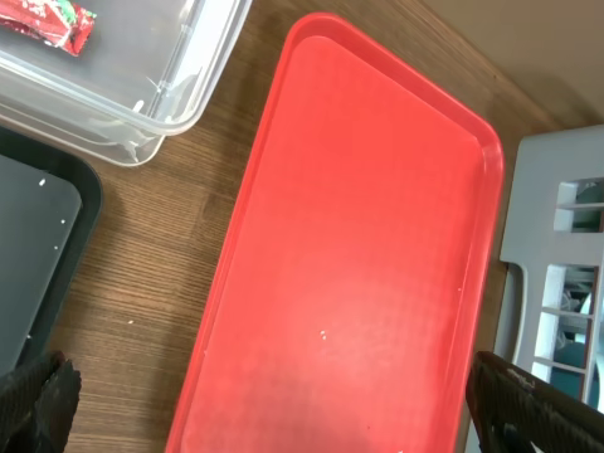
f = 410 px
quick q: pixel (584, 50) under 0.8 metres from the cam? Yes.
Pixel (96, 149) or pixel (583, 342): which one is nearer the camera? Pixel (96, 149).
Distance from camera: which is greater, pixel (125, 34) or pixel (571, 48)? Pixel (571, 48).
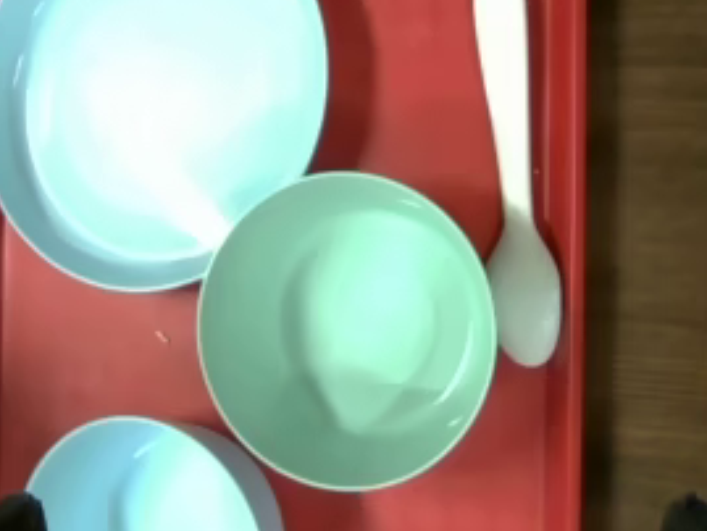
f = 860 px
quick q: pixel (495, 67) under 0.2 metres from the cam? No.
Pixel (3, 285) or pixel (216, 277): which one is nearer the camera? Pixel (216, 277).
Distance from camera: which is greater, pixel (166, 27) or pixel (597, 419)? Pixel (166, 27).
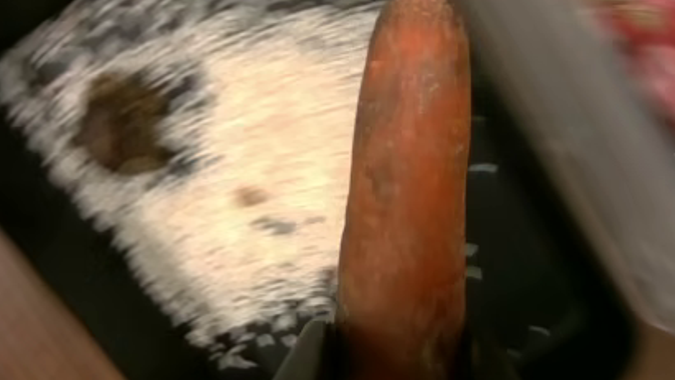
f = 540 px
quick q: pixel (326, 38) under 0.1 metres from the cam? No.
Distance from camera: which is greater, pixel (369, 170) or pixel (236, 61)? Pixel (236, 61).
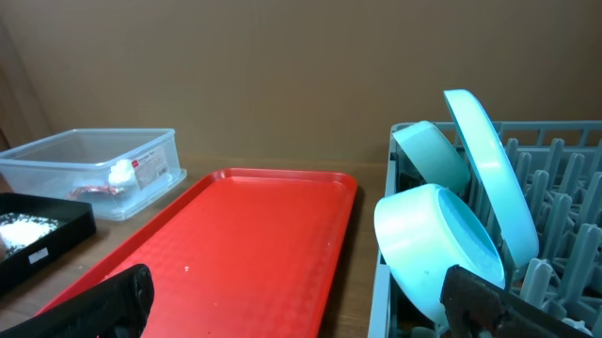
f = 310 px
quick q: pixel (356, 65) under 0.4 metres from the cam? No.
Distance from camera: which is greater, pixel (214, 120) or pixel (328, 253)? Pixel (214, 120).
